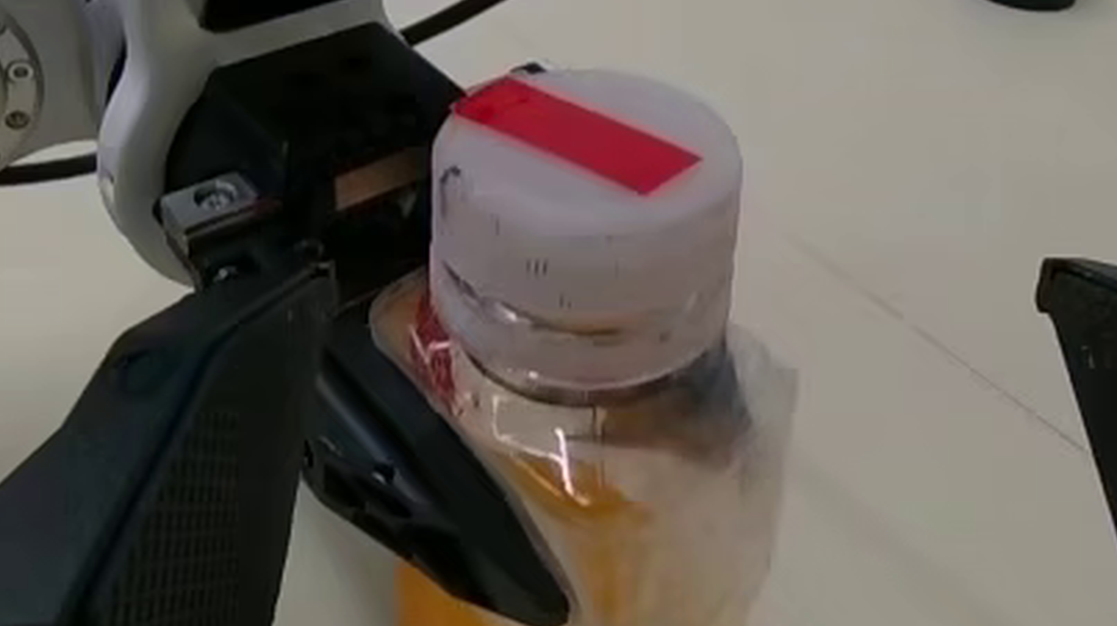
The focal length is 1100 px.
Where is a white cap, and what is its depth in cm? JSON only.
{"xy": [577, 275], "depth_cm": 11.9}
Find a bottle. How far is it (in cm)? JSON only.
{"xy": [566, 328], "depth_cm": 12.4}
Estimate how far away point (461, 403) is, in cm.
13.5
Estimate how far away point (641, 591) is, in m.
0.139
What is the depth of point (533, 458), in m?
0.131
